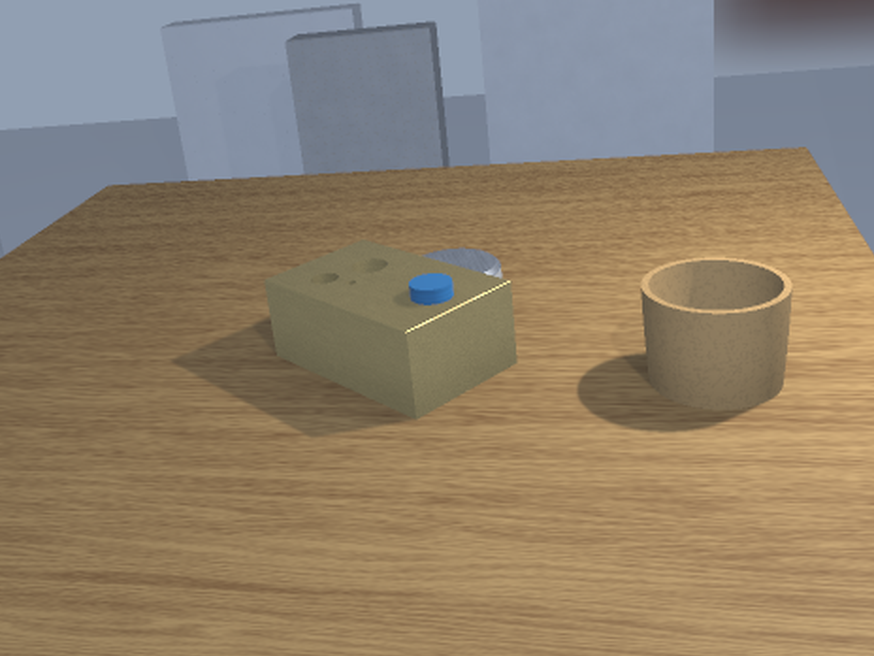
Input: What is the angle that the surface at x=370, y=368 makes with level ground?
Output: about 90°
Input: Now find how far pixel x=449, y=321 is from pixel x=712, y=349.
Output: about 17.9 centimeters
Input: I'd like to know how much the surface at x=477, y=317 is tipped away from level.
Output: about 90°
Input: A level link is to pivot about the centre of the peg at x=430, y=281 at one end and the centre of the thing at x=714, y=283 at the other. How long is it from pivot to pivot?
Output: about 19.9 centimeters
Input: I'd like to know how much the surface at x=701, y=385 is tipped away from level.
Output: about 86°
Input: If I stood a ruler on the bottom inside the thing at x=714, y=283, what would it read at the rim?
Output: about 6.7 centimeters
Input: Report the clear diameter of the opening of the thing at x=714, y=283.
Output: about 8.8 centimeters
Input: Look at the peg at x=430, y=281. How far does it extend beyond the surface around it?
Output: about 1.2 centimeters
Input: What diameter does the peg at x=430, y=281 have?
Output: about 3.3 centimeters
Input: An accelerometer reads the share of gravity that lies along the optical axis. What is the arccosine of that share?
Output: about 65°
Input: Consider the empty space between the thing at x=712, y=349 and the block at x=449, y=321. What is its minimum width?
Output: about 9.6 centimeters
